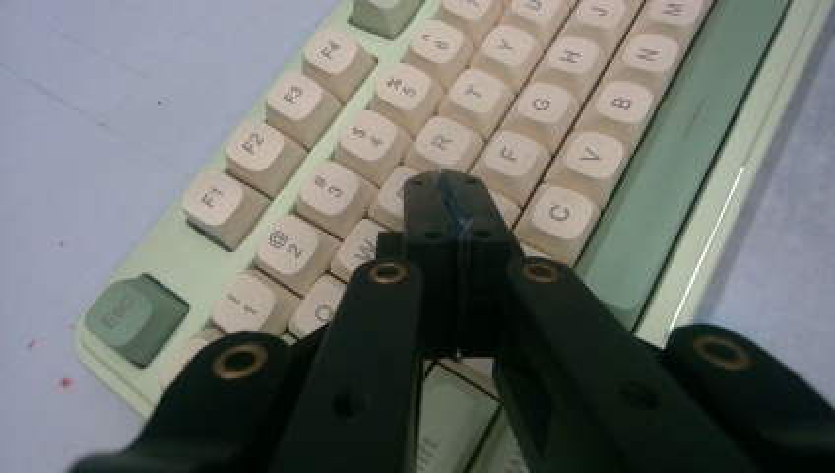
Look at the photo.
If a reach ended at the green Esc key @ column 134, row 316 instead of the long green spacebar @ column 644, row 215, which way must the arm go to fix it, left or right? right
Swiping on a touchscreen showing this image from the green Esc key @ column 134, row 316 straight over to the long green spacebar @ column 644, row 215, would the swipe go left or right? right
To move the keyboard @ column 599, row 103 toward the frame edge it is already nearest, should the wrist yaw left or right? left
